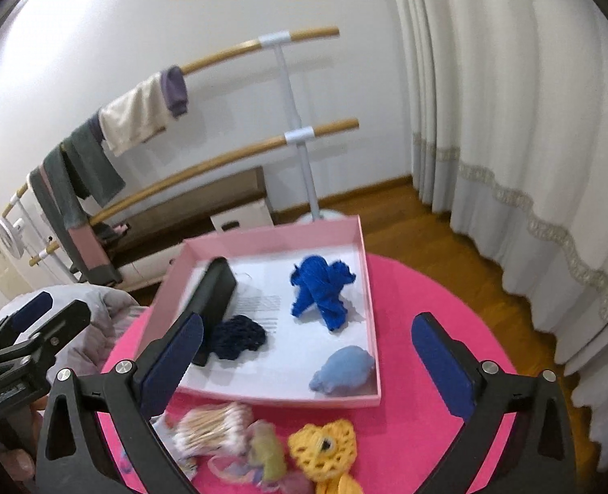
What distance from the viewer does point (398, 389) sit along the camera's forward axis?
0.666 feet

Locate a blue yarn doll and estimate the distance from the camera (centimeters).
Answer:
(320, 291), 26.8 centimeters

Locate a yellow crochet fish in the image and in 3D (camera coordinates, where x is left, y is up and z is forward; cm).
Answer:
[329, 447], at (-1.9, -15.5, 14.7)

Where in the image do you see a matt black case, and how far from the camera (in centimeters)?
(217,295), 29.2 centimeters

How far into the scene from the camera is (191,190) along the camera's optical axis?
136.1cm

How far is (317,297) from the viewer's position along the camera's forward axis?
268mm

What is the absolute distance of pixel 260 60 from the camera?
1.015m

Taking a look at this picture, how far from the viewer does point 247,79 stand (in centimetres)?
107.0

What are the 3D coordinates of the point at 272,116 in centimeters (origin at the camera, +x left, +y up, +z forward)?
(17.5, 72.0, 124.6)

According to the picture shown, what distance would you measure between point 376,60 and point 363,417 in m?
1.587

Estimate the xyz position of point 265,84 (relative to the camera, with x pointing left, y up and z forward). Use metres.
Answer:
(0.206, 0.858, 1.114)

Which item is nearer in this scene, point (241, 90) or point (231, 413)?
point (231, 413)

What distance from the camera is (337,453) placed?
147mm

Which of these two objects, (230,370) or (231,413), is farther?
(230,370)

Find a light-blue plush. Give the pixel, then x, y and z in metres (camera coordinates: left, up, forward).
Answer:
[343,370], at (-0.033, -0.105, 0.192)

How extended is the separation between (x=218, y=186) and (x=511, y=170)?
56.09 inches

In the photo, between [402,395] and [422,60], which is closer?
[402,395]

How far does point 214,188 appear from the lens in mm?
1297

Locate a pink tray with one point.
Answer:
(366, 303)

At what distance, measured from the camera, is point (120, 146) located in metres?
0.833

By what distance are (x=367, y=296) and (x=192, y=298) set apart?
0.673 ft

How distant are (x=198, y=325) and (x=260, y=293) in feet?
0.753
